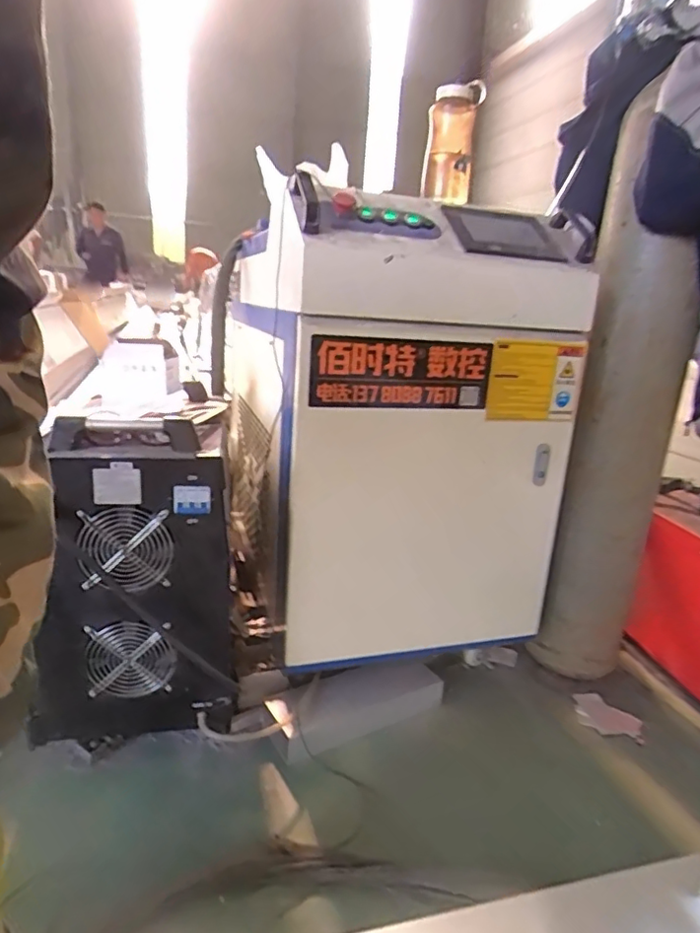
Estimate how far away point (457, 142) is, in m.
1.07
